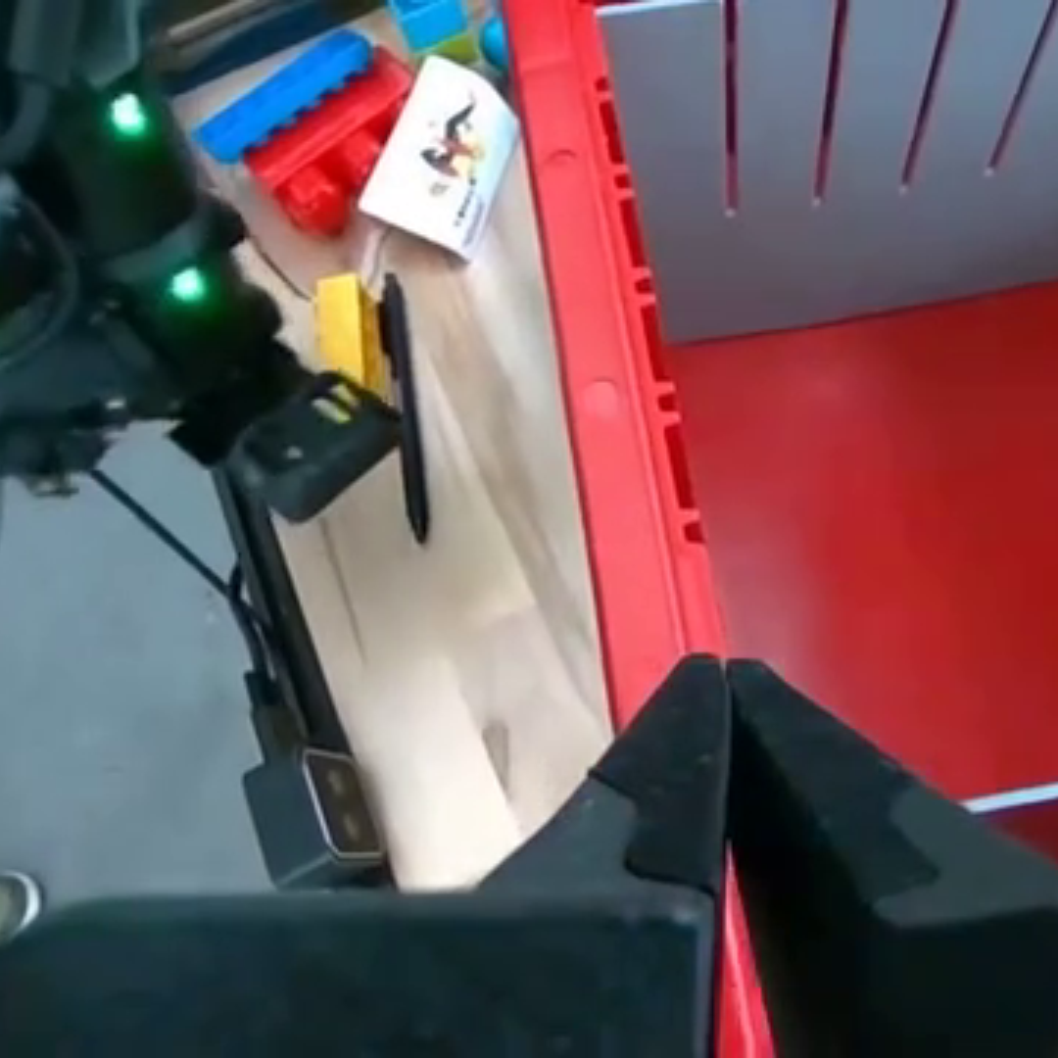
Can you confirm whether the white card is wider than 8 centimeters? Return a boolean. false
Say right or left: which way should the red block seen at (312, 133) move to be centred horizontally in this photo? right
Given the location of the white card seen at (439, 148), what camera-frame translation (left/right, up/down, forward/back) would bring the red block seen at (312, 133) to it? right: 6.0 centimeters / down: 0.9 centimeters / back: 0.3 centimeters
